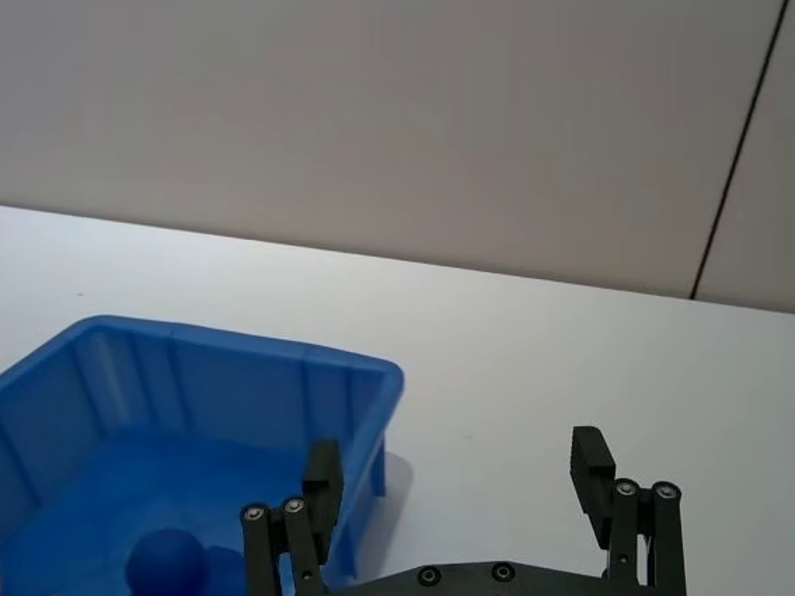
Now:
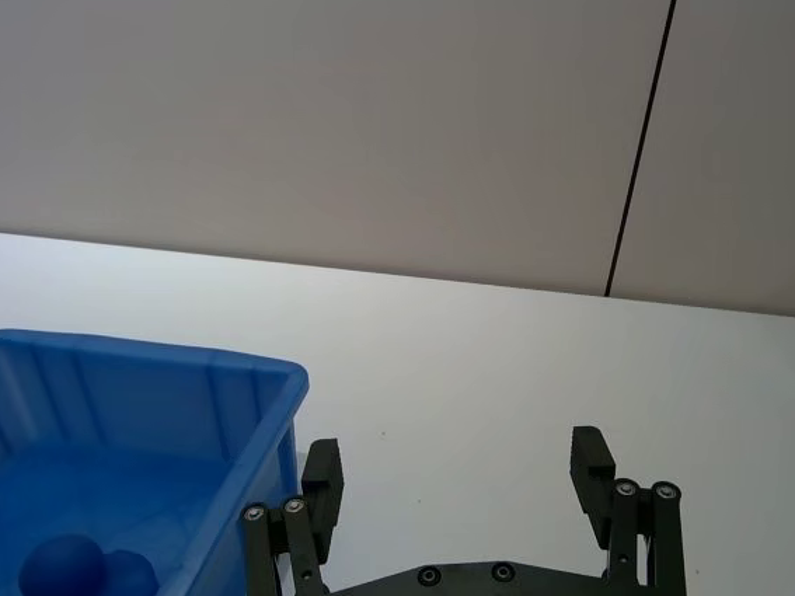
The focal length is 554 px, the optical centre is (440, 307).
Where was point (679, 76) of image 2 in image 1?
[793, 66]
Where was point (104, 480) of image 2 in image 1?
[193, 470]
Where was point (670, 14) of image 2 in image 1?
out of view
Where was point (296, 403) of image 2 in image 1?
[393, 403]
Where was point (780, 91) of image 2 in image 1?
out of view
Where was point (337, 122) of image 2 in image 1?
[420, 111]
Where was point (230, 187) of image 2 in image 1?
[307, 175]
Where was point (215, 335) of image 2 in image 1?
[293, 326]
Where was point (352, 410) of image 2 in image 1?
[435, 410]
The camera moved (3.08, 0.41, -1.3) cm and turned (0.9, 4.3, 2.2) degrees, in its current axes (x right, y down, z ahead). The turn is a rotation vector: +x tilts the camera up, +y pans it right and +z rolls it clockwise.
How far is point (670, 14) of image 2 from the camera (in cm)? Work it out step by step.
Match in image 1: out of view, so can't triangulate
Estimated depth ≈ 41.1 cm
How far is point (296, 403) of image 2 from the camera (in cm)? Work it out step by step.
Match in image 1: (393, 403)
Lens distortion: small
Corrected for the turn = (393, 403) rotated by (-0.9, -4.3, -2.2) degrees = (355, 415)
Parallax in x = 355 − 296 = 59 px
Pixels from centre = 355 − 440 = -85 px
Depth = (focal length × move right − pixels from centre × move ahead) ÷ parallax = (554 × 3.08 − (-85) × (-1.3)) ÷ 59 = (1706.32 − 110.5) ÷ 59 = 1595.82 ÷ 59 = 27.0 cm
